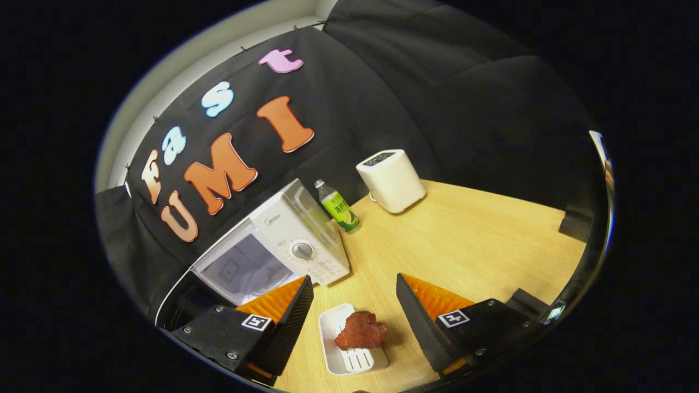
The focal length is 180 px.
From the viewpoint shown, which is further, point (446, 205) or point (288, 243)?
point (446, 205)

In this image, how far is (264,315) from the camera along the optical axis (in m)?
0.072

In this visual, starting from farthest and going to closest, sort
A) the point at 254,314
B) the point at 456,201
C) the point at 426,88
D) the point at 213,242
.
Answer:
the point at 213,242 → the point at 426,88 → the point at 456,201 → the point at 254,314

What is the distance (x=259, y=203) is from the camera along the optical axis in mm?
730

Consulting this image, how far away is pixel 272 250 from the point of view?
0.330m

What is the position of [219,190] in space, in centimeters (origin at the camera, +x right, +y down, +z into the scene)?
(-63.5, -5.3, 67.1)

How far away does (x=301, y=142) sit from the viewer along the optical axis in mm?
701

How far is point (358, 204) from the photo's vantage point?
2.364ft

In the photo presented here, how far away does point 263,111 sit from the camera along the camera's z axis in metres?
0.624

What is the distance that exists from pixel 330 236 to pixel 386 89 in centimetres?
80.9

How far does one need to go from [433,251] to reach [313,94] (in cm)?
81.9

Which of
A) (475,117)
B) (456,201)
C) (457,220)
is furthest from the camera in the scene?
(475,117)

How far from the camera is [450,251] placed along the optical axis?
0.247 m

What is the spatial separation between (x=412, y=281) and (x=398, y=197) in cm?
33.1

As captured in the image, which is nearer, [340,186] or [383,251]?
[383,251]

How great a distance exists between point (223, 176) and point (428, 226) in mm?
854

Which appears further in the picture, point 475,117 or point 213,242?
point 213,242

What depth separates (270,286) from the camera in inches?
15.30

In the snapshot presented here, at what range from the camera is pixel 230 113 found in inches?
23.01

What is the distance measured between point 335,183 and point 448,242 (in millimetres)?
589

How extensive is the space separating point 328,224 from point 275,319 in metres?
0.422

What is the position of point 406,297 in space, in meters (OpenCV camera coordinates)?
(0.041, 0.082, 0.108)

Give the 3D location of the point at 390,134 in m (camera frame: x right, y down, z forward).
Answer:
(0.188, -0.358, 0.760)
